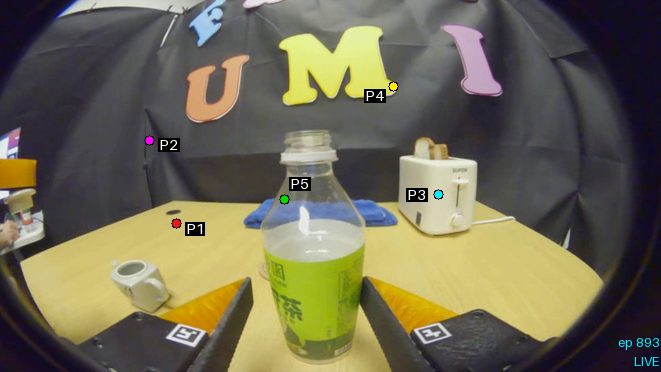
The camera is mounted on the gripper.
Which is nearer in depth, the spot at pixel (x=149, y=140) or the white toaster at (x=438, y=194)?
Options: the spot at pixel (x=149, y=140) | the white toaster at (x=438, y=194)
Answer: the white toaster at (x=438, y=194)
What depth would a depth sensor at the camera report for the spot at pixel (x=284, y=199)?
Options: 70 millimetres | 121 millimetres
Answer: 121 millimetres
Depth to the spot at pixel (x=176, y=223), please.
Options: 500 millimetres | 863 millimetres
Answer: 500 millimetres
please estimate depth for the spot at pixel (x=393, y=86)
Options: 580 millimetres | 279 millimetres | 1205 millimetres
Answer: 580 millimetres
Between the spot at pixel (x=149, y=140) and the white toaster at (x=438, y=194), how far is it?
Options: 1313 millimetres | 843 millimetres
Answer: 1313 millimetres
